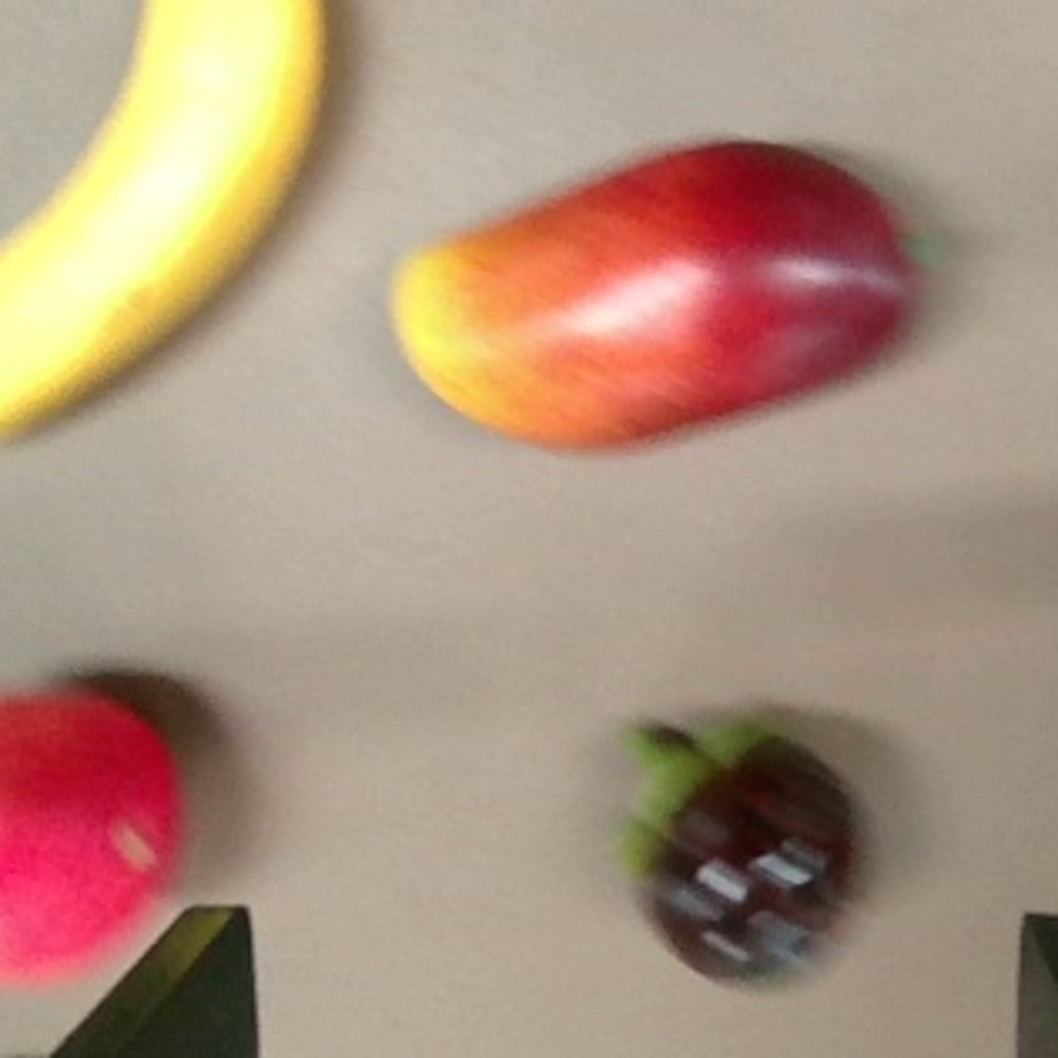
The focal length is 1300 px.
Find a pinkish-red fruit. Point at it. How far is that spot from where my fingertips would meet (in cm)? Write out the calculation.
Where the fingertips would meet: at (635, 980), depth: about 16.4 cm
Pinkish-red fruit: at (11, 832), depth: about 32.0 cm
Ahead = object depth - fingertip depth = 32.0 - 16.4 = 15.6 cm
Right of the fingertips: about -16.5 cm
Down from the fingertips: about 2.3 cm
Total distance = sqrt(ahead^2 + right^2 + down^2) = sqrt(15.6^2 + (-16.5)^2 + 2.3^2) = 22.8 cm
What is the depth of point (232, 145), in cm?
30.9
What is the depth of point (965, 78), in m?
0.315
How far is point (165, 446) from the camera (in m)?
0.362
